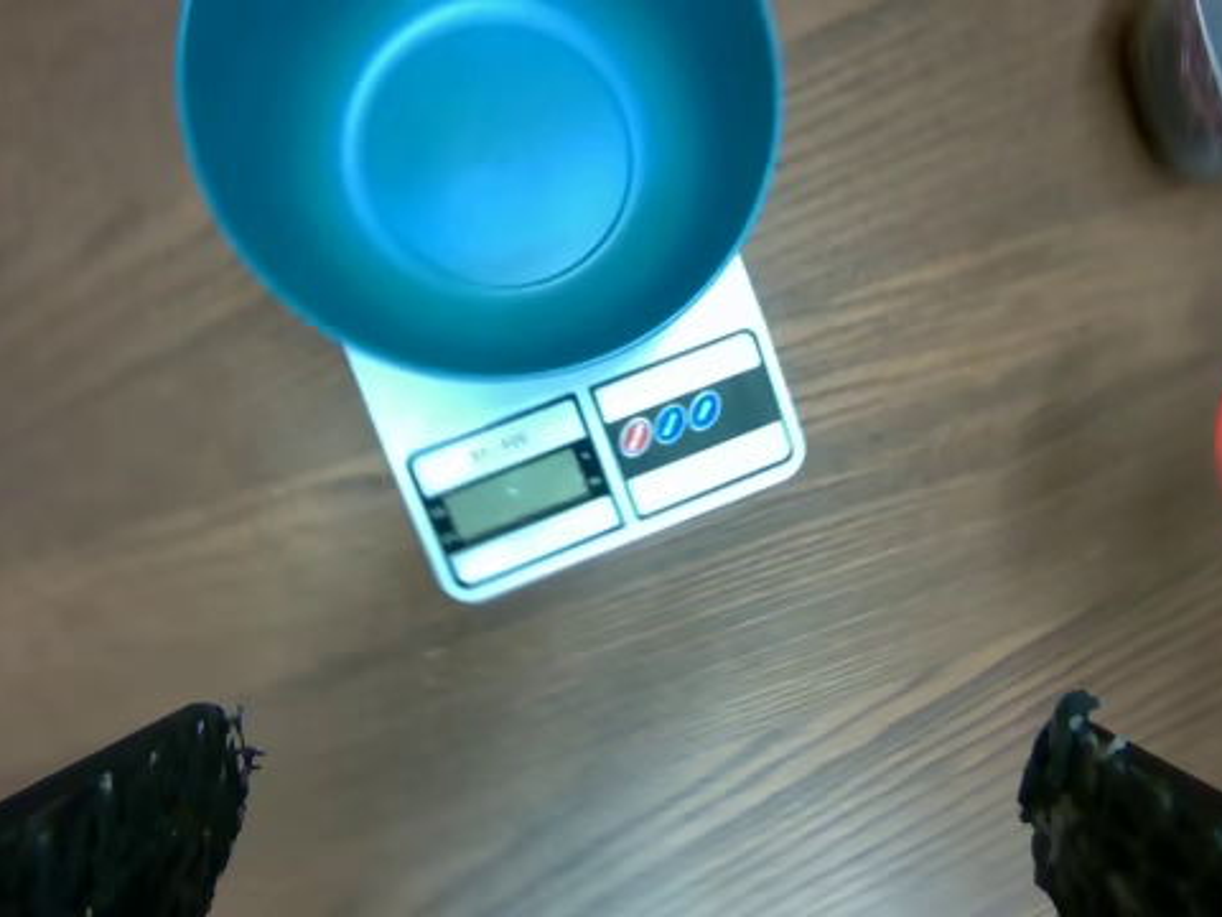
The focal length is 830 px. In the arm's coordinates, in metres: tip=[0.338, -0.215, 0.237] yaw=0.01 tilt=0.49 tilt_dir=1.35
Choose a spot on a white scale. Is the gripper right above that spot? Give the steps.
White scale: pixel (596, 472)
Spot straight below the gripper: (572, 558)
Gap right in the picture ≈ 0.008 m
Gap up in the picture ≈ 0.033 m
Picture right, in the arm's axes = (cos(yaw), sin(yaw)) = (cos(0.01), sin(0.01)) = (1.000, 0.010)
Picture up, in the arm's axes = (-sin(yaw), cos(yaw)) = (-0.010, 1.000)
Move = gap right · picture right + gap up · picture up = 0.008 · (1.000, 0.010) + 0.033 · (-0.010, 1.000) = (0.008, 0.033) m
Target = tip + move = (0.338, -0.215) + (0.008, 0.033) = (0.346, -0.182) m
Distance to move = √(0.008² + 0.033²) = 0.034 m
Lined up (within 0.02 m)? 0.034 ≥ 0.02, so no
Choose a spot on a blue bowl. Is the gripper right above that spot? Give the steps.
Blue bowl: pixel (479, 164)
Spot straight below the gripper: (572, 558)
Gap right in the picture ≈ -0.037 m
Gap up in the picture ≈ 0.141 m
Picture right, in the arm's axes = (cos(yaw), sin(yaw)) = (cos(0.01), sin(0.01)) = (1.000, 0.010)
Picture up, in the arm's axes = (-sin(yaw), cos(yaw)) = (-0.010, 1.000)
Move = gap right · picture right + gap up · picture up = -0.037 · (1.000, 0.010) + 0.141 · (-0.010, 1.000) = (-0.038, 0.141) m
Target = tip + move = (0.338, -0.215) + (-0.038, 0.141) = (0.300, -0.074) m
Distance to move = √((-0.038)² + 0.141²) = 0.146 m
Lined up (within 0.02 m)? 0.146 ≥ 0.02, so no
